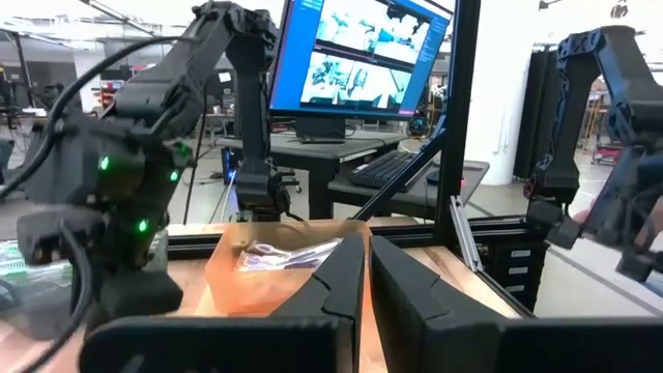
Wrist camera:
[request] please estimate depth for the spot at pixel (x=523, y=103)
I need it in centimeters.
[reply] Around 390.9 centimeters.
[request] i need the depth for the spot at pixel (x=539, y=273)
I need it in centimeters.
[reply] I'd say 72.6 centimeters.
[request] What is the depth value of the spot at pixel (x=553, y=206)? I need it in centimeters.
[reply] That's 71.2 centimeters.
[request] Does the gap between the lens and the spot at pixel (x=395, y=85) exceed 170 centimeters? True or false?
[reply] false
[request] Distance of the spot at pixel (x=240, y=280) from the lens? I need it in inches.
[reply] I'd say 17.8 inches.
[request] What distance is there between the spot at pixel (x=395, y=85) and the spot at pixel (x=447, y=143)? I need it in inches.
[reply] It comes to 23.4 inches.
